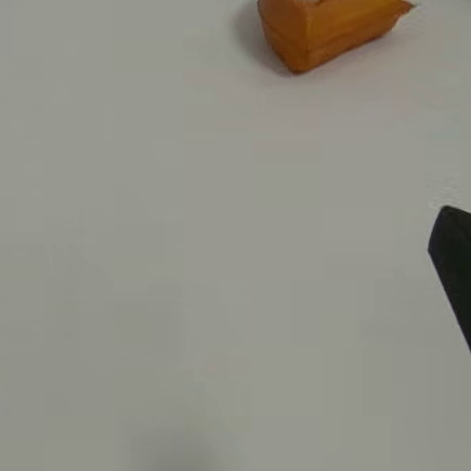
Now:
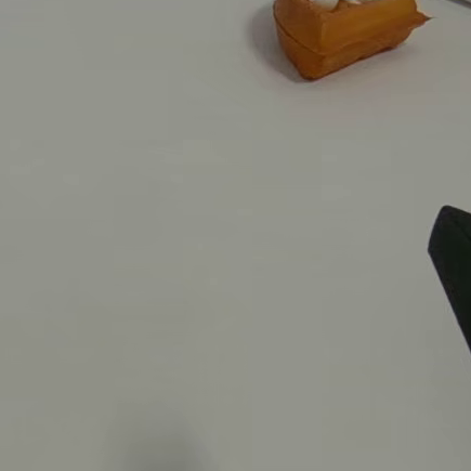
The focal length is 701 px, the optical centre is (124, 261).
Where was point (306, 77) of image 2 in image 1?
[294, 70]
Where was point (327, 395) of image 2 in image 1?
[329, 389]
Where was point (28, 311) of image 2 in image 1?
[28, 319]
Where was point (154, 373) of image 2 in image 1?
[155, 374]
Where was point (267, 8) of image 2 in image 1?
[252, 3]
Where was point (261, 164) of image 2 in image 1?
[254, 160]
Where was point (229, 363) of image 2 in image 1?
[230, 361]
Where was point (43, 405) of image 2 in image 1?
[47, 412]
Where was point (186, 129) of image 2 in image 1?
[178, 129]
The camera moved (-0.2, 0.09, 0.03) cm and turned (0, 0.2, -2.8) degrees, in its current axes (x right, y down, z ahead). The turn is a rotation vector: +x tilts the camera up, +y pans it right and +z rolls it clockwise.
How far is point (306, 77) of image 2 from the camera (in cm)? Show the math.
In image 1: (294, 70)
Lens distortion: small
With the camera's turn undone = (294, 70) rotated by (0, -0.2, 2.8) degrees = (301, 79)
Parallax in x = 301 - 306 = -5 px, too small to triangulate
Depth: about 37.5 cm
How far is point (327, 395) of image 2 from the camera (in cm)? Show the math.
In image 1: (329, 389)
Lens distortion: small
With the camera's turn undone = (329, 389) rotated by (0, -0.2, 2.8) degrees = (320, 399)
Parallax in x = 320 - 327 = -7 px, too small to triangulate
Depth: about 22.2 cm
